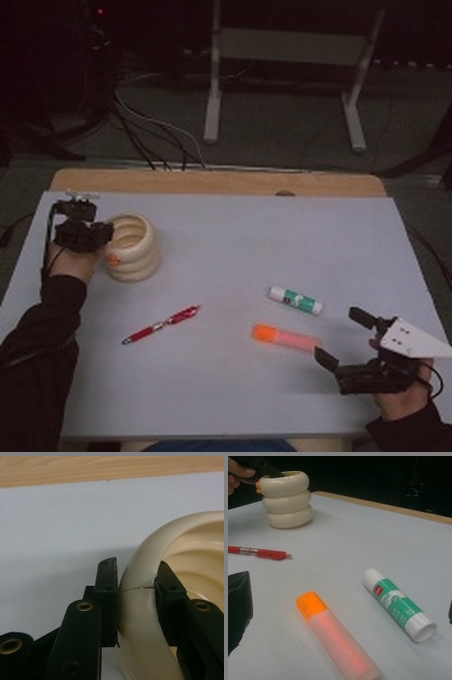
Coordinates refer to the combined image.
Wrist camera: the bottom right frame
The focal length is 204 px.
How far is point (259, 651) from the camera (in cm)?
19.1
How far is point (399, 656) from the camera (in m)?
0.179
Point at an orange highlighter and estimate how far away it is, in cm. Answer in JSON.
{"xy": [337, 640], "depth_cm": 17.8}
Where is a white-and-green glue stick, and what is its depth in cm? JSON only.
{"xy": [399, 603], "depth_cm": 20.1}
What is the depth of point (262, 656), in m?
0.186
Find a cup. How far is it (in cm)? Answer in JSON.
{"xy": [286, 500], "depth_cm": 39.4}
